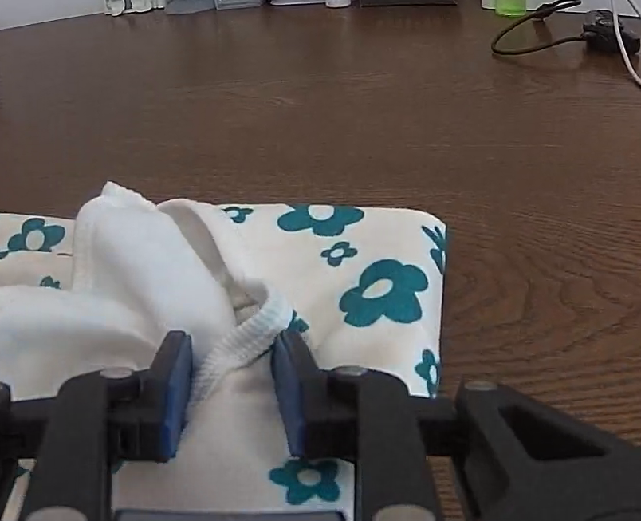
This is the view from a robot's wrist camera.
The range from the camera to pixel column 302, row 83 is four hundred fourteen millimetres.
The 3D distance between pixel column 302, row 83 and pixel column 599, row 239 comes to two hundred fifty-three millimetres.
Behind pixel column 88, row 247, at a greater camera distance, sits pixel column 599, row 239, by seventy millimetres.
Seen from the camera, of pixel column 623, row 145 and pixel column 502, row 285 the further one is pixel column 623, row 145.
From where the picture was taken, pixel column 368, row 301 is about one hundred seventy-four millimetres away.
